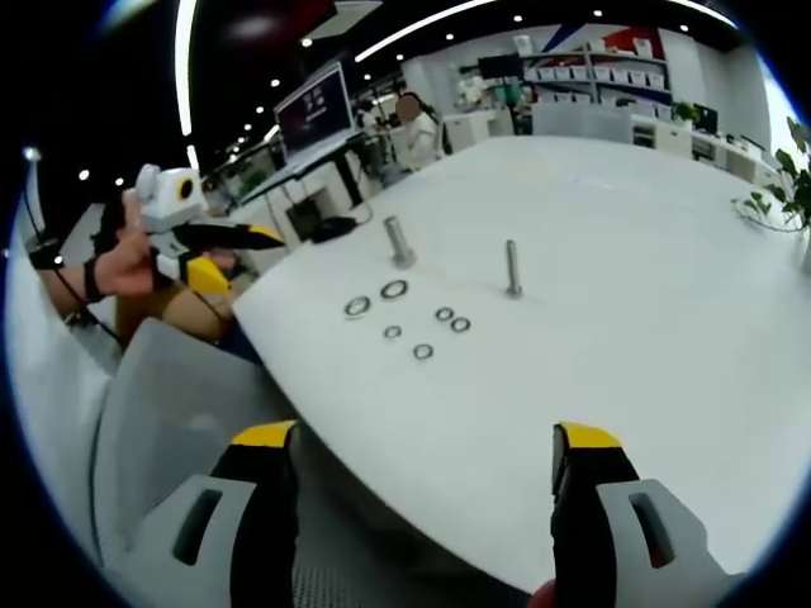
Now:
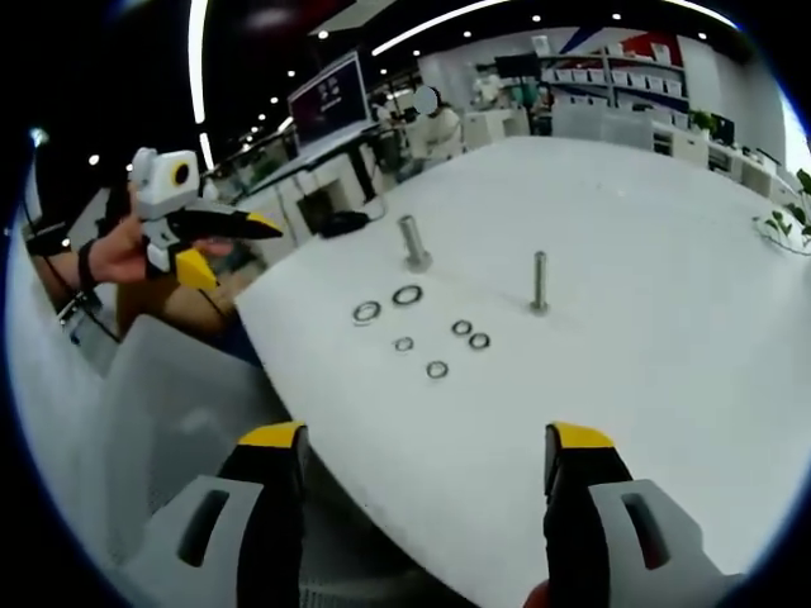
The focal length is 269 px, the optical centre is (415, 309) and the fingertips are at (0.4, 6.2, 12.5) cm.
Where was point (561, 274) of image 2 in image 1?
[538, 263]
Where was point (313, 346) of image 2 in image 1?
[309, 341]
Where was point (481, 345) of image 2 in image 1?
[462, 328]
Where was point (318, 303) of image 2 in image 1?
[312, 302]
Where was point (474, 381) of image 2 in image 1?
[457, 362]
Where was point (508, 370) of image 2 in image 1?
[489, 351]
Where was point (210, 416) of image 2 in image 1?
[215, 411]
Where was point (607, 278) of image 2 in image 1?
[581, 263]
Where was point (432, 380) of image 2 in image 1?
[419, 362]
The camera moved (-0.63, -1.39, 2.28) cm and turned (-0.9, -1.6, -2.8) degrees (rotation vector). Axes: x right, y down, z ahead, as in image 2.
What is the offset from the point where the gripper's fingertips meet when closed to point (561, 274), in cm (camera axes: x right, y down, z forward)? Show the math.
Match in image 1: (538, 263)
Lens distortion: too large to triangulate
Depth ≈ 25.6 cm
Right of the camera ≈ 15.7 cm
Down from the camera ≈ -3.7 cm
From the fingertips = (right, down, depth) - fingertips = (15.7, -3.7, 25.6) - (0.4, 6.2, 12.5) = (15.3, -9.9, 13.1) cm
Between the fingers? no
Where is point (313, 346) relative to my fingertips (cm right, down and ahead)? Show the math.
Match in image 1: (309, 341)
Lens distortion: small
Corrected for the turn = (309, 341) rotated by (0.9, 1.6, 2.8) degrees = (316, 331)
Disparity in y = 331 - 346 = -15 px
Pixels from centre = 331 - 309 = 22 px
Depth = (focal length · move down - pixels from centre · move ahead) / disparity = (269 · (-1.39) - 22 · 2.28) / (-15) = (-373.91 - 50.16) / (-15) = -424.07 / (-15) = 28.3 cm
Right of the camera ≈ -11.3 cm
Down from the camera ≈ 4.2 cm
From the fingertips = (right, down, depth) - fingertips = (-11.3, 4.2, 28.3) - (0.4, 6.2, 12.5) = (-11.7, -2.0, 15.8) cm
Between the fingers? no
